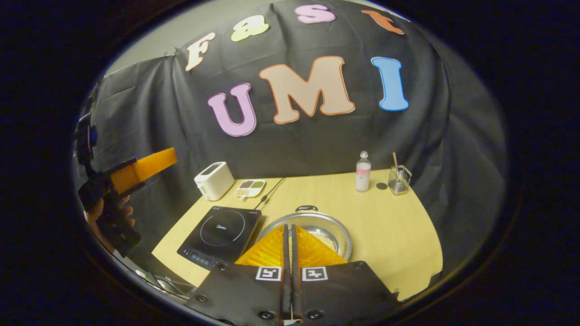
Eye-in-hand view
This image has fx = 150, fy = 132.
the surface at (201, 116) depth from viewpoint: 698 mm.
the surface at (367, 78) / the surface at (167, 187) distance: 1337 mm.
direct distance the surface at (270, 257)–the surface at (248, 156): 766 mm.
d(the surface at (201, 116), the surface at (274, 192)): 663 mm.
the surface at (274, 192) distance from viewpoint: 744 mm.
